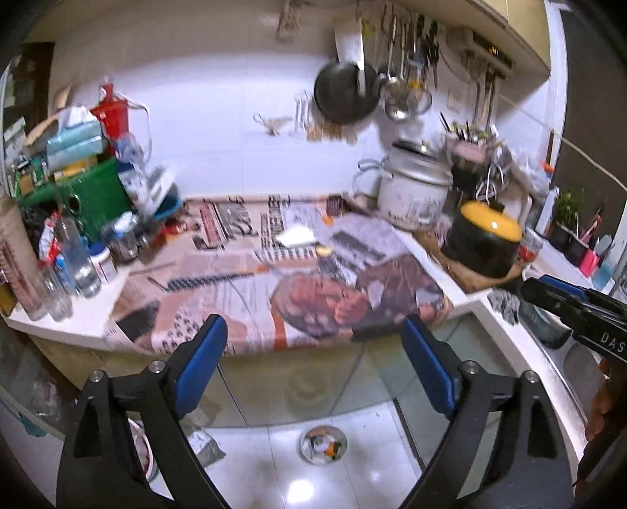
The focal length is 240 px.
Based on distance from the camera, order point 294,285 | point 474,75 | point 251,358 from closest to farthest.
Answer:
point 251,358 < point 294,285 < point 474,75

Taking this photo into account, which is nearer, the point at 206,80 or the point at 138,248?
the point at 138,248

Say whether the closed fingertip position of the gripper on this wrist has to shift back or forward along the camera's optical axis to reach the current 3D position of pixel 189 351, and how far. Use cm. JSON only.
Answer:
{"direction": "back", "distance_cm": 5.0}

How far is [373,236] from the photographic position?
0.730 m

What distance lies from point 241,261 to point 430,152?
0.636 meters

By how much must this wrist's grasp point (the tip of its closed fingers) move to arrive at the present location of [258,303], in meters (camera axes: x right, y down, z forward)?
(-0.110, 0.065, 0.332)

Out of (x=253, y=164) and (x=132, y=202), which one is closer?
(x=132, y=202)

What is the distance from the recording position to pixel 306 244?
0.658 m

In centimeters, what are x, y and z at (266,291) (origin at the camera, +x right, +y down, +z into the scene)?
(-10.0, 8.0, 49.2)

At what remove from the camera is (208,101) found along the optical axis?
1.983 feet

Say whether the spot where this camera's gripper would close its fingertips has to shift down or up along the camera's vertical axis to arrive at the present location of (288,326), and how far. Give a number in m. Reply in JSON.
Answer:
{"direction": "down", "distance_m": 0.100}

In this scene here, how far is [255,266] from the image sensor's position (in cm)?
55.3

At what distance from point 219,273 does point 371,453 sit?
97.7cm

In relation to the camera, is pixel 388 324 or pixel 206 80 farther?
pixel 206 80

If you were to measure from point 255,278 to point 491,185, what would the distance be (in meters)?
0.957

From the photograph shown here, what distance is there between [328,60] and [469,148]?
23.35 inches

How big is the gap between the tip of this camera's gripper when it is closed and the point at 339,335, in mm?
325

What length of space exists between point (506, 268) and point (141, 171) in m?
1.117

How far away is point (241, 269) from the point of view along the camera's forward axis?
21.23 inches

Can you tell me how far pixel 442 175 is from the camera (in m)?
0.658

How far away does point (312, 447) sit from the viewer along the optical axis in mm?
711

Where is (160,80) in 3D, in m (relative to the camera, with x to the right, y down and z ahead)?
(-0.496, -0.554, 0.505)

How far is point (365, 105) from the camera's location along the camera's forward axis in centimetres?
67.1

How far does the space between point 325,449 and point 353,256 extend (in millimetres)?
756

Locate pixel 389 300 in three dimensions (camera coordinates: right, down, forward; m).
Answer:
(0.165, 0.105, 0.504)

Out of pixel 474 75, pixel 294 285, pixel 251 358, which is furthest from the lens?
pixel 474 75

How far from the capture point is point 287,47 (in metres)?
0.553
